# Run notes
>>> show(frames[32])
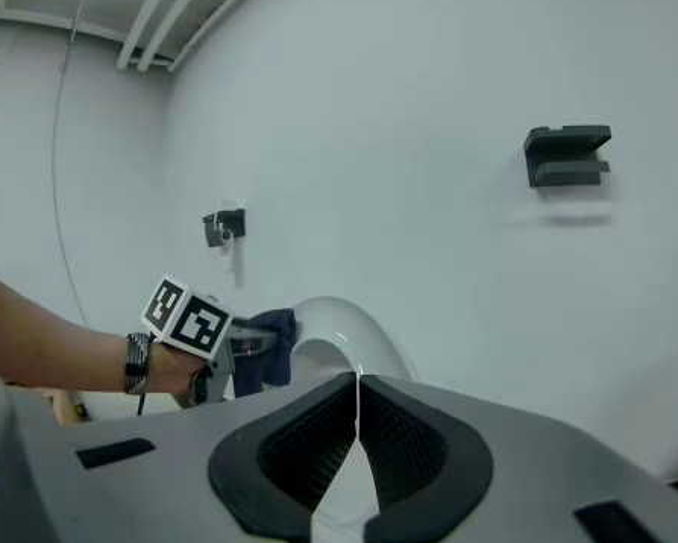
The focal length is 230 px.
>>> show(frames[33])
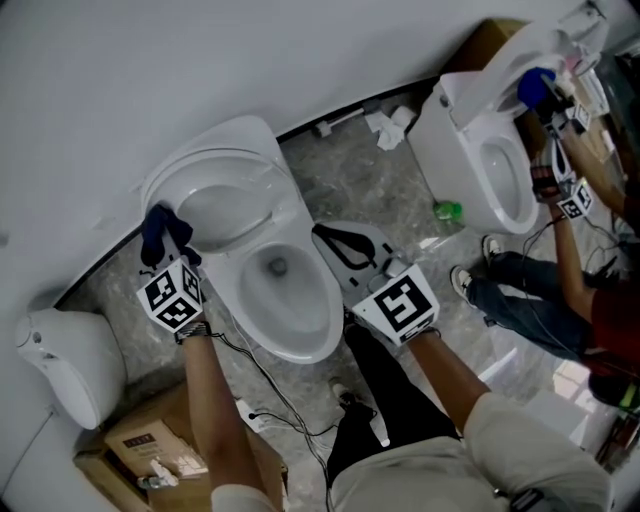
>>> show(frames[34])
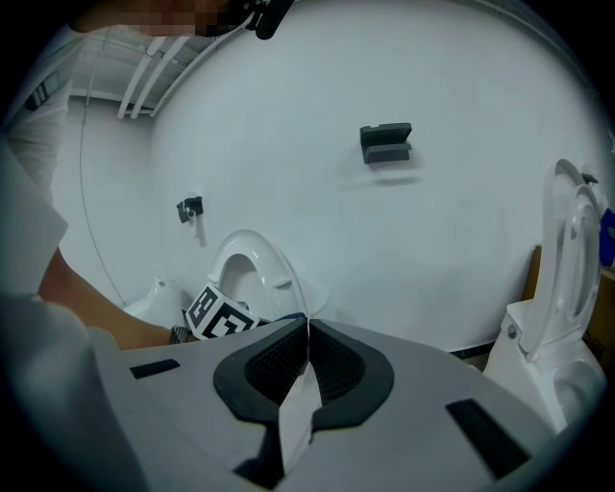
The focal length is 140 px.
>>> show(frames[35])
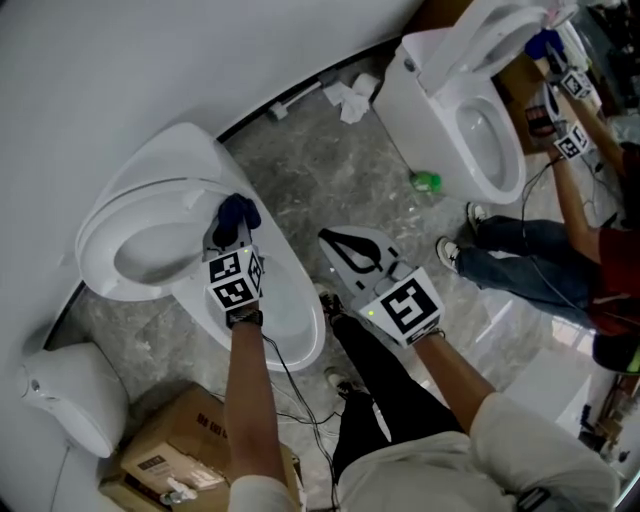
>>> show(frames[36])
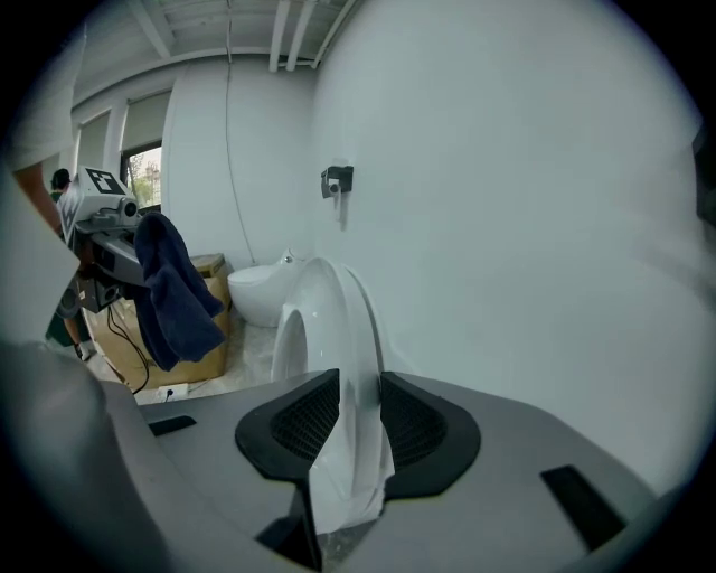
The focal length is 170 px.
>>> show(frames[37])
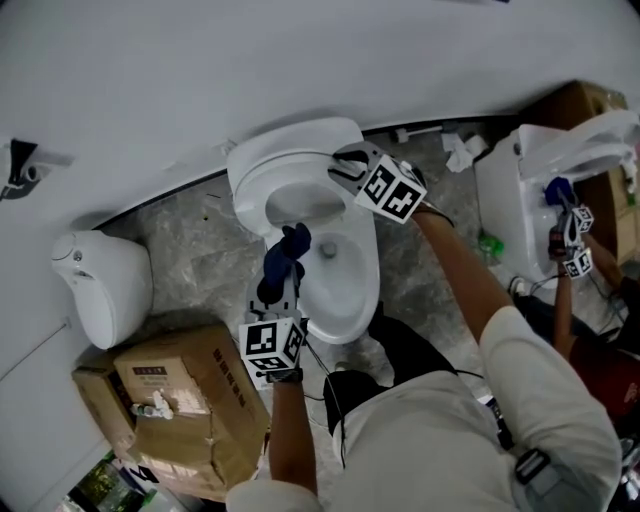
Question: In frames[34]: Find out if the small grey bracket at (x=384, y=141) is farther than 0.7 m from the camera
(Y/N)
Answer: N.

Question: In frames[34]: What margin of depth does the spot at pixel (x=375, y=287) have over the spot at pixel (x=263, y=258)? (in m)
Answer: 0.227 m.

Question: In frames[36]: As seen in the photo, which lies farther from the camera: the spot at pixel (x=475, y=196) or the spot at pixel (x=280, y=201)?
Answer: The spot at pixel (x=280, y=201).

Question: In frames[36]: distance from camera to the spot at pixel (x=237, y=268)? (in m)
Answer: 1.483 m.

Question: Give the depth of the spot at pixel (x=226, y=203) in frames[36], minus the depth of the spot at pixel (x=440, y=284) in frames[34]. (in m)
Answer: 0.767 m.

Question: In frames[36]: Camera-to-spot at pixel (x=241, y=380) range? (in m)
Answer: 0.797 m.

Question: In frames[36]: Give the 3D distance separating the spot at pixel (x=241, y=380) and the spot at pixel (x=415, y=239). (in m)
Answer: 1.129 m.

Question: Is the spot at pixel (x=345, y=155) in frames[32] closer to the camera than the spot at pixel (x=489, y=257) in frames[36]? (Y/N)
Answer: N.

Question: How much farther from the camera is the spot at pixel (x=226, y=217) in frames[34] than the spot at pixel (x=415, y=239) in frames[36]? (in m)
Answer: 0.318 m.

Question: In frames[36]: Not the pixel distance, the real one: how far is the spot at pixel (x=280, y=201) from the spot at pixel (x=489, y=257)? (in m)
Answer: 1.736 m.

